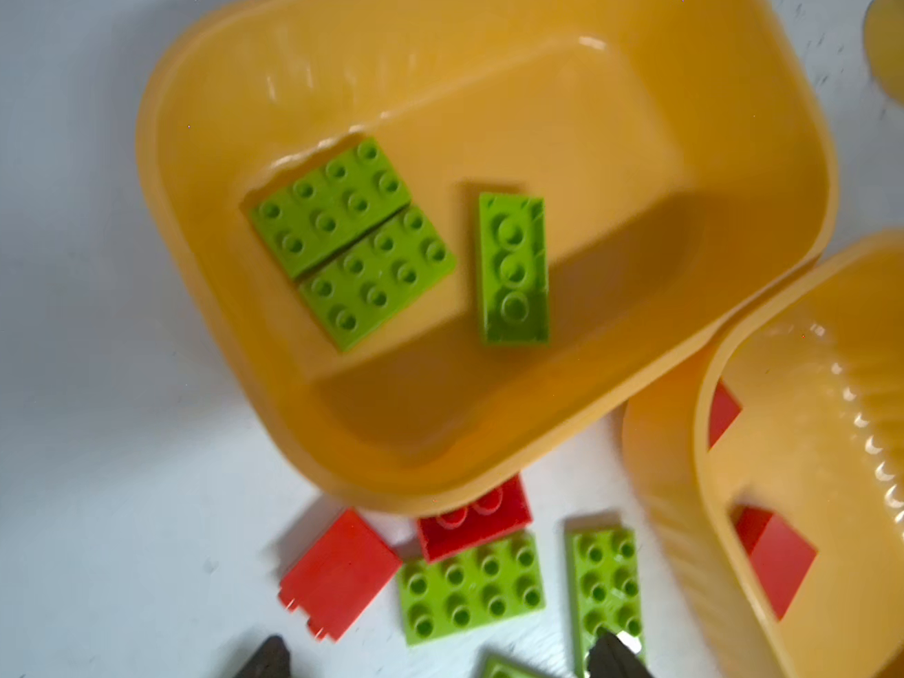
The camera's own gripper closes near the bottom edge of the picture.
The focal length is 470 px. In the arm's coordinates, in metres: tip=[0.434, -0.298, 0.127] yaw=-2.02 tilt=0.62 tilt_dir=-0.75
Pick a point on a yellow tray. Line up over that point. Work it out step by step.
Yellow tray: pixel (181, 224)
Going straight down, the gripper lands at: (384, 556)
Offset right in the image ≈ -0.066 m
Offset up in the image ≈ 0.102 m
Image right, in the arm's axes = (cos(yaw), sin(yaw)) = (cos(-2.02), sin(-2.02)) = (-0.434, -0.901)
Image up, in the arm's axes = (-sin(yaw), cos(yaw)) = (0.901, -0.434)
Move = offset right · image right + offset up · image up = -0.066 · (-0.434, -0.901) + 0.102 · (0.901, -0.434) = (0.121, 0.015) m
Goal = tip + move = (0.434, -0.298) + (0.121, 0.015) = (0.555, -0.283) m
Distance to move = √(0.121² + 0.015²) = 0.122 m
Lined up before moving (within 0.02 m)? 0.122 ≥ 0.02, so no
